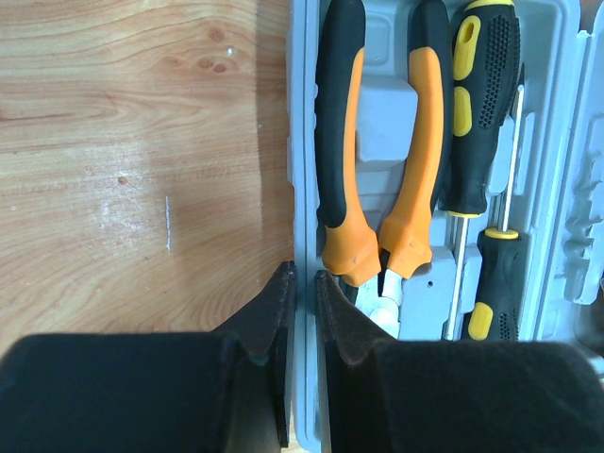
the orange-and-black pliers at pixel (340, 142) distance from lens: 0.129 m
distance camera to the spot at pixel (255, 237): 0.156 m
distance between the orange-and-black pliers at pixel (340, 142) and the spot at pixel (164, 136): 0.065 m
the spot at pixel (101, 91) camera range: 0.127 m
further back: the spot at pixel (450, 208) or the spot at pixel (164, 136): the spot at pixel (450, 208)
the spot at pixel (33, 227) camera distance: 0.131 m
depth reading for the spot at pixel (455, 253): 0.167 m
distance from camera to the spot at pixel (27, 117): 0.123 m
